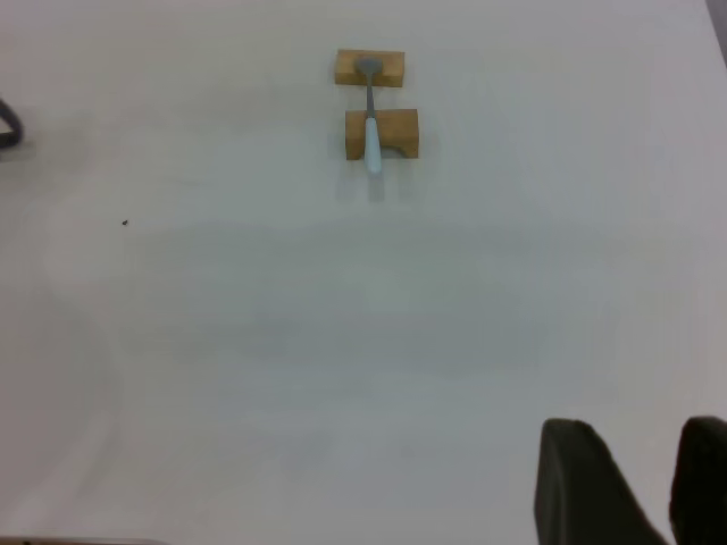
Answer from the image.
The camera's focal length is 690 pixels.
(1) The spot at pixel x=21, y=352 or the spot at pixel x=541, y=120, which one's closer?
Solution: the spot at pixel x=21, y=352
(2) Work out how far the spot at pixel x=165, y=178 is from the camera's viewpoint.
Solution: 59.2 centimetres
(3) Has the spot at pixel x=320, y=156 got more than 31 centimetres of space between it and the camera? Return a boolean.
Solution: true
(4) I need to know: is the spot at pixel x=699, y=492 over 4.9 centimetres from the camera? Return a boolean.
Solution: true
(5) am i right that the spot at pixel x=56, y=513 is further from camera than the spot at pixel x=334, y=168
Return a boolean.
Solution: false
